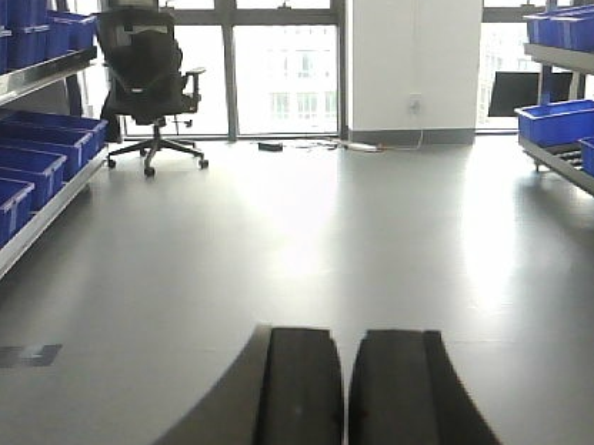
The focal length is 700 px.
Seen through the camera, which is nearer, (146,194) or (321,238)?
(321,238)

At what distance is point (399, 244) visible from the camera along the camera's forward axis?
116.32 inches

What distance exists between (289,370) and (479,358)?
2.02m

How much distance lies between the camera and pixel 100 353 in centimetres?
212.6

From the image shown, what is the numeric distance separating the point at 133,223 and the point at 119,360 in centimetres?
133.4

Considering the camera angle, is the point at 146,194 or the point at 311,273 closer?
the point at 311,273

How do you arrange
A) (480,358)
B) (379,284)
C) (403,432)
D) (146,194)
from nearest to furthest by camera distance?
(403,432)
(480,358)
(379,284)
(146,194)

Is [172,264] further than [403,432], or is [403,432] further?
[172,264]

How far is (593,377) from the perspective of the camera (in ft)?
6.25

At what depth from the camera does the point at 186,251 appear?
2944 mm

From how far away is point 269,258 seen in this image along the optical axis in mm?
2845

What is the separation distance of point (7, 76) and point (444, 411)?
2794mm

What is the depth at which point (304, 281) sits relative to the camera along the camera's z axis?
8.543ft

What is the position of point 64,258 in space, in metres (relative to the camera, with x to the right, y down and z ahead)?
(-0.935, 0.147, 2.901)

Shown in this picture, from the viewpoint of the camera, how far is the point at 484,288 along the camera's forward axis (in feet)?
8.19

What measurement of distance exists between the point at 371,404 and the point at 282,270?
263.7cm

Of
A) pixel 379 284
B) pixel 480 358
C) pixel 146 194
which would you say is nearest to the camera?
pixel 480 358

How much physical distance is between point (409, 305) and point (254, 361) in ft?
7.64

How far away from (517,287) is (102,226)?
1.87m

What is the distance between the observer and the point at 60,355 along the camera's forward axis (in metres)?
2.12

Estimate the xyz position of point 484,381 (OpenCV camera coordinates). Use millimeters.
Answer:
(508, 431, 1903)

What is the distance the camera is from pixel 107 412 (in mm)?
1822

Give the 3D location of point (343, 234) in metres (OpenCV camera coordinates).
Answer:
(0.203, 0.053, 3.098)
